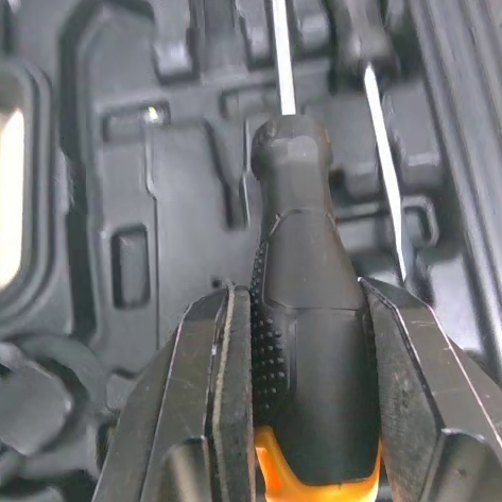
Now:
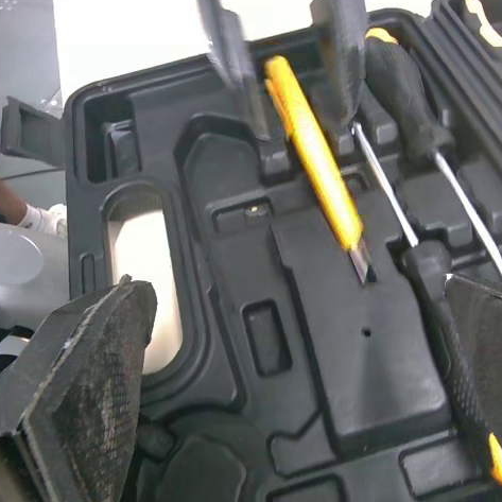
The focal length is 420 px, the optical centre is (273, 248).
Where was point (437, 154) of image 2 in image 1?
[367, 69]
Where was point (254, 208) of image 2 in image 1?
[152, 111]
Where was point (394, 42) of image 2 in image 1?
out of view
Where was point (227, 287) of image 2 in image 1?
[99, 206]
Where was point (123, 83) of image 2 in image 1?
out of view
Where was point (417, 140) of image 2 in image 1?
[345, 46]
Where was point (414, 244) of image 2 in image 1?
hidden
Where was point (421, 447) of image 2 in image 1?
hidden
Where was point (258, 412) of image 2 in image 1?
[104, 344]
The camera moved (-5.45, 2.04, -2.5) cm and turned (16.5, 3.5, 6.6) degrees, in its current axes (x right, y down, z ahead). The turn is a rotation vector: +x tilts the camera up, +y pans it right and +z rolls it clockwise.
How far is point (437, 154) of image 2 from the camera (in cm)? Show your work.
Match in image 1: (367, 69)
Lens distortion: small
Corrected for the turn = (367, 69) rotated by (-16.5, -3.5, -6.6) degrees = (322, 193)
Parallax in x = 322 - 437 = -115 px
Pixels from centre = 322 - 273 = 49 px
Depth = (focal length × move right - pixels from centre × move ahead) / parallax = (420 × (-5.45) - 49 × (-2.5)) / (-115) = (-2289 - (-122.5)) / (-115) = -2166.5 / (-115) = 18.8 cm
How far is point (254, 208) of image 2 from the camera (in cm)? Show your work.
Match in image 1: (152, 111)
Lens distortion: small
Corrected for the turn = (152, 111) rotated by (-16.5, -3.5, -6.6) degrees = (122, 251)
Parallax in x = 122 - 254 = -132 px
Pixels from centre = 122 - 273 = -151 px
Depth = (focal length × move right - pixels from centre × move ahead) / parallax = (420 × (-5.45) - (-151) × (-2.5)) / (-132) = (-2289 - 377.5) / (-132) = -2666.5 / (-132) = 20.2 cm
